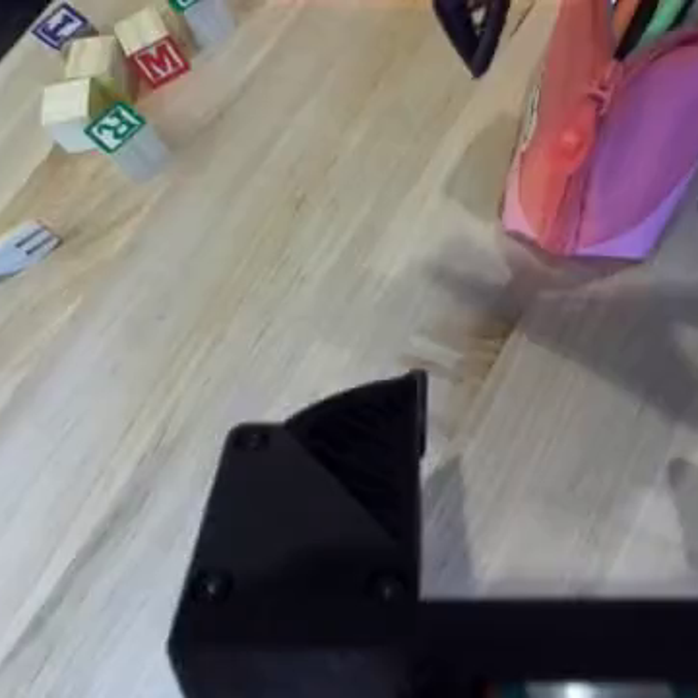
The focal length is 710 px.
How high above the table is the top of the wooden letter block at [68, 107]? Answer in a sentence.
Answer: The top of the wooden letter block at [68, 107] is 3.1 centimetres above the table.
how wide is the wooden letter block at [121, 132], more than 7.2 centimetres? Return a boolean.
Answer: False
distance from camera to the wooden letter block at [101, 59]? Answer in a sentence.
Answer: The depth of the wooden letter block at [101, 59] is 43.0 centimetres.
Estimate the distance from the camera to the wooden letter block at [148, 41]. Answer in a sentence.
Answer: The wooden letter block at [148, 41] lies at roughly 42.8 centimetres from the camera.
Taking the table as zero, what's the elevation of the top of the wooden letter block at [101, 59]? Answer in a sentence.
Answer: The top of the wooden letter block at [101, 59] is 3.1 centimetres above the table.
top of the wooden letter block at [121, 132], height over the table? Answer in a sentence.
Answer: The top of the wooden letter block at [121, 132] is 3.1 centimetres above the table.
